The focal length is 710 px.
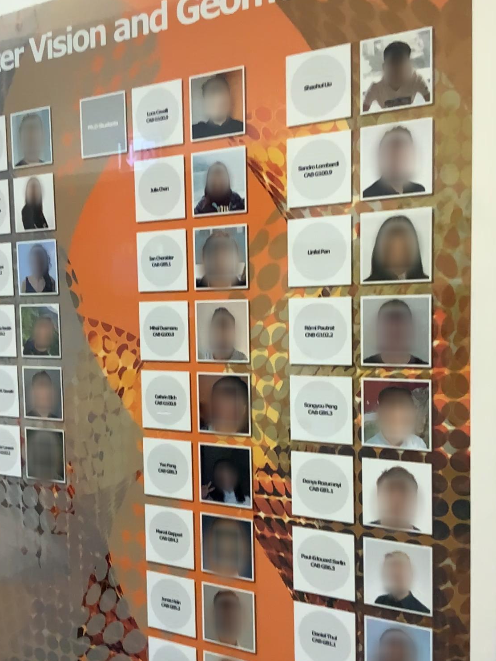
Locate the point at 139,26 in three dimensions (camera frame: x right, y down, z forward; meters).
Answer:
(-0.14, -0.38, 0.89)

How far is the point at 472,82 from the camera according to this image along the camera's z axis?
71 cm

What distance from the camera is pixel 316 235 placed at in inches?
31.1

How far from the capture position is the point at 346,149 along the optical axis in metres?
0.77

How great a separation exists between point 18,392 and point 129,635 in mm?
373

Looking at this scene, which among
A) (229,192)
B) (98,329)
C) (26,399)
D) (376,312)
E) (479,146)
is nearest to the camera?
(479,146)

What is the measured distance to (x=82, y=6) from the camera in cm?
94

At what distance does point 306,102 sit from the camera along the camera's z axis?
0.79 m

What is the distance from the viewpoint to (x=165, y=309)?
89cm

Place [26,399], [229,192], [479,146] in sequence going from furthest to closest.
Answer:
[26,399] → [229,192] → [479,146]

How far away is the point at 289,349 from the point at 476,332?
0.68ft

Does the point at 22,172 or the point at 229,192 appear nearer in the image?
the point at 229,192

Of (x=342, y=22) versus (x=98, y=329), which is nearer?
(x=342, y=22)

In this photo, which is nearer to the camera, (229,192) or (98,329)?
(229,192)

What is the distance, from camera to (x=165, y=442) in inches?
35.4

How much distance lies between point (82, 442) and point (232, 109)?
48 centimetres

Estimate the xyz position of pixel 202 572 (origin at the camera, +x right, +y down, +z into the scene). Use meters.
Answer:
(-0.06, 0.30, 0.88)

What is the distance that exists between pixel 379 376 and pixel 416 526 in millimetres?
163

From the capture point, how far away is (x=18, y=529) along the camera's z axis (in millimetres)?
1037

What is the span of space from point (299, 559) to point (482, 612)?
0.67ft

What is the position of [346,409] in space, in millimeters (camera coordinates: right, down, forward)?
(108, 87, 783)

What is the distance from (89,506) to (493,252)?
62 centimetres

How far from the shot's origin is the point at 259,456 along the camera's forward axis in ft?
2.75
